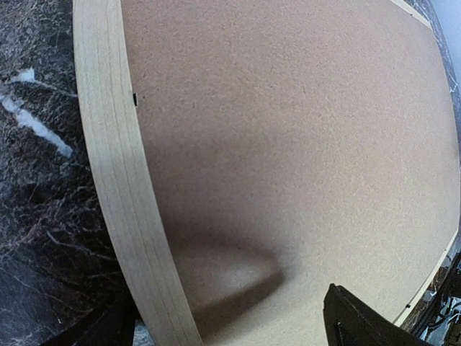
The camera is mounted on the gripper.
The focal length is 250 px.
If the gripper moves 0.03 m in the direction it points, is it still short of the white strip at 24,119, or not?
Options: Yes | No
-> No
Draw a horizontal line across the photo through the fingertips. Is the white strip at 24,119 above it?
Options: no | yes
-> yes
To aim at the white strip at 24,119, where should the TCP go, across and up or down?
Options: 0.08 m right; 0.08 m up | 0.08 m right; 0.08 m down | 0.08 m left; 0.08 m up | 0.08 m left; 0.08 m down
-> 0.08 m left; 0.08 m up
